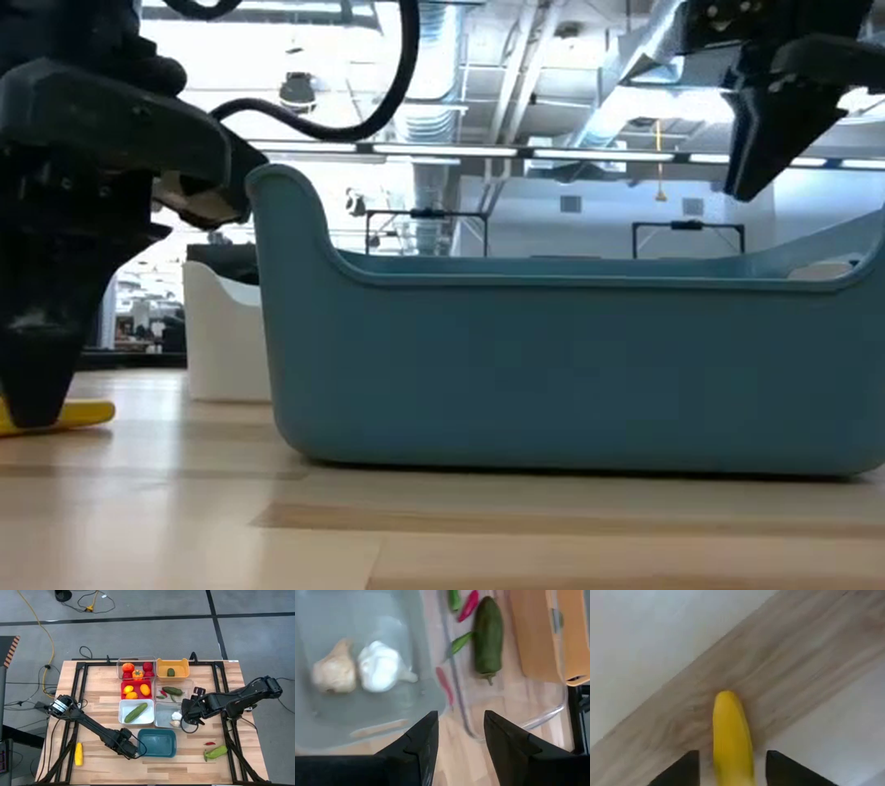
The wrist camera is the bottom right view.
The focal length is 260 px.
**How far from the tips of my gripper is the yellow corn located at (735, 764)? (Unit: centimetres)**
0.8

